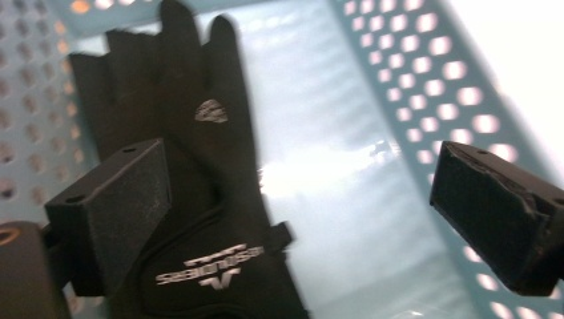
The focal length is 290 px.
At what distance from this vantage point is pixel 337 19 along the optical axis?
0.229m

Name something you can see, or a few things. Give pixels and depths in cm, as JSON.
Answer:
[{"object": "black glove", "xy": [193, 153], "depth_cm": 14.4}]

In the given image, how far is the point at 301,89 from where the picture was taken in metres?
0.207

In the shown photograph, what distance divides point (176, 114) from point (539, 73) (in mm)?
285

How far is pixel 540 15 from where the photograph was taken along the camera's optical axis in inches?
10.14

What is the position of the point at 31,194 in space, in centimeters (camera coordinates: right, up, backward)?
(-10.6, -1.5, -12.0)

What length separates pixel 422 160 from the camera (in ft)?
0.587

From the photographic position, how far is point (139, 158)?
0.078 m

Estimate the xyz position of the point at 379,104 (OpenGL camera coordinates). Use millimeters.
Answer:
(70, 40, -206)

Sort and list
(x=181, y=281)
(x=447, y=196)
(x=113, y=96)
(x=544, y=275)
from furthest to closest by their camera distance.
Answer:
(x=113, y=96) > (x=181, y=281) > (x=447, y=196) > (x=544, y=275)

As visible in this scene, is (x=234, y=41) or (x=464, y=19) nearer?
(x=234, y=41)

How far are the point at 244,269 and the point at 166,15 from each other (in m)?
0.163

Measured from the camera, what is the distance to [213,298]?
0.128 m

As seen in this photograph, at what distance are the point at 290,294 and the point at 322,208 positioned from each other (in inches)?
2.20

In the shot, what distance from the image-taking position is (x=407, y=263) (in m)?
0.176

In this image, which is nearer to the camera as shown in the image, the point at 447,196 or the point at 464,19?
the point at 447,196

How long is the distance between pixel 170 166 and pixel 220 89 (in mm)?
53

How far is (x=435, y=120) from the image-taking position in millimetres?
161
